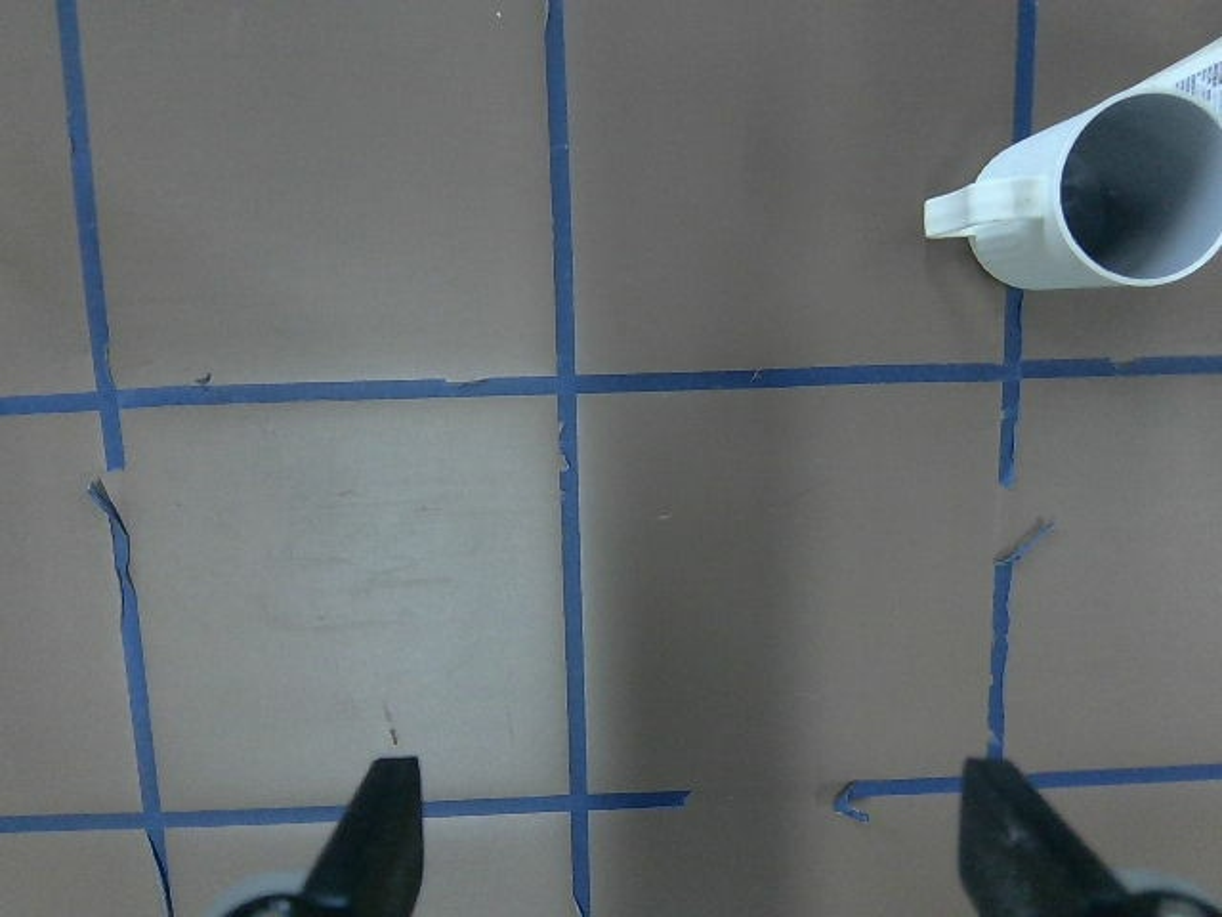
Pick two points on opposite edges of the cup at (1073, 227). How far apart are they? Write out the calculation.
True size: about 7.3 cm
Edges: (1073, 117), (1073, 287)
Size in pixels = 287 - 117 = 170 px
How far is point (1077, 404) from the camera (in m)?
0.483
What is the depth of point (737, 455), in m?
0.482
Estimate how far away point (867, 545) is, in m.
0.491
